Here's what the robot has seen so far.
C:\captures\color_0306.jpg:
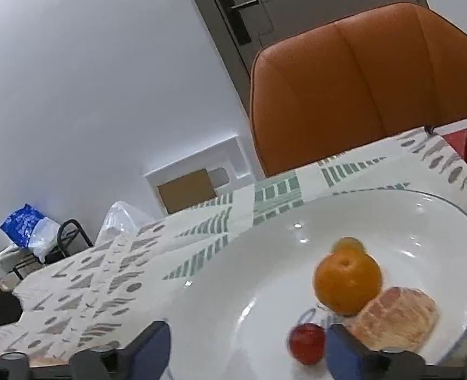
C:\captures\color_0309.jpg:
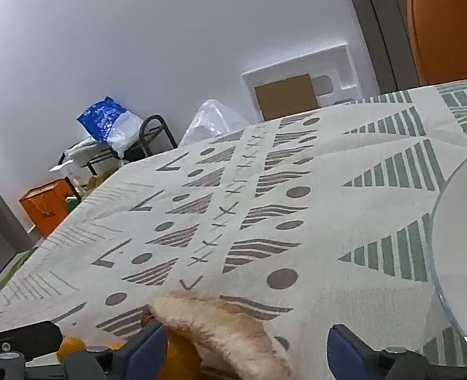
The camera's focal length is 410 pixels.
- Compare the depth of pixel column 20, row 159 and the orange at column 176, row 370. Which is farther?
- Looks like pixel column 20, row 159.
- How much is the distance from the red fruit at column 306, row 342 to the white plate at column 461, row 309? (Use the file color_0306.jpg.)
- About 3.4 inches apart.
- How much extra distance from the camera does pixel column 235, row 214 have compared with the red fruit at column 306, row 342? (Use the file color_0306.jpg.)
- It's 9.6 inches deeper.
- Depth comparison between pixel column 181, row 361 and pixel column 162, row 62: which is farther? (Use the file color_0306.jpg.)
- Pixel column 162, row 62 is the more distant one.
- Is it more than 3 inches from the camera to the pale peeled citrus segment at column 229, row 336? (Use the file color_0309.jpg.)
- yes
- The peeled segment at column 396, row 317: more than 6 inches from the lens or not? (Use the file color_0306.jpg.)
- yes
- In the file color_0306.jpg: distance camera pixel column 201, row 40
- Looks like 63.4 inches.
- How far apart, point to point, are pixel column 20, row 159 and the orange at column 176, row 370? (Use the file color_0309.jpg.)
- That's roughly 104.4 inches.
